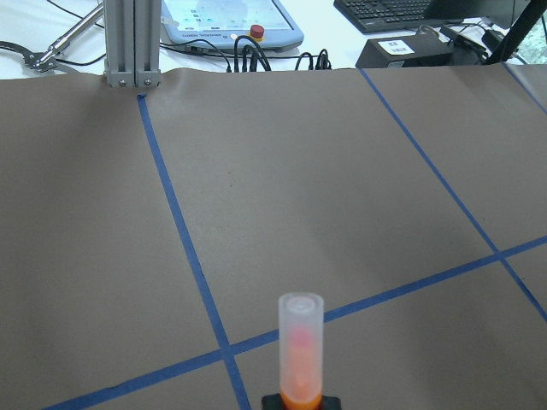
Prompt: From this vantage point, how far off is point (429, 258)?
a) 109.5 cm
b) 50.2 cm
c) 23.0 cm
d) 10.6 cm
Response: b)

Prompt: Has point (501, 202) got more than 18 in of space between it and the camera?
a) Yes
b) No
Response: a)

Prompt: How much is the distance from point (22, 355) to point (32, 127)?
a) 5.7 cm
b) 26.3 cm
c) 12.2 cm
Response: b)

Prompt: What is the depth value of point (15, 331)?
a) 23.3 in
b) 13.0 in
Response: b)

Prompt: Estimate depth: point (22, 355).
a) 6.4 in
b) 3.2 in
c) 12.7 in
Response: c)

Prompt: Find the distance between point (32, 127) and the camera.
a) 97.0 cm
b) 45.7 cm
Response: b)

